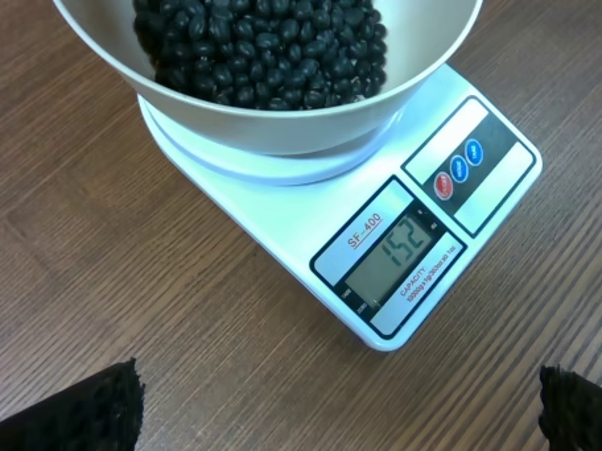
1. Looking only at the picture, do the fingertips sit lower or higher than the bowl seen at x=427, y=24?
Lower
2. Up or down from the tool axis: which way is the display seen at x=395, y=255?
Down
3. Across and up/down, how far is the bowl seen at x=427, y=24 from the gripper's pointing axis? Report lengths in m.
Right 0.037 m; up 0.074 m
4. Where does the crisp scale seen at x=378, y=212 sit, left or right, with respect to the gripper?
Right
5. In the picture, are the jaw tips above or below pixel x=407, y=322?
Below
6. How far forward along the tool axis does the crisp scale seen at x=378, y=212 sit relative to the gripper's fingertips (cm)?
13.5 cm
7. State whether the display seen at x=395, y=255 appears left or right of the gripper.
Right
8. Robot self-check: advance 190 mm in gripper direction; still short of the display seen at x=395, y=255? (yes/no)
No
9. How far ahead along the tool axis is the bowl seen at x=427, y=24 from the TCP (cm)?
15.9 cm
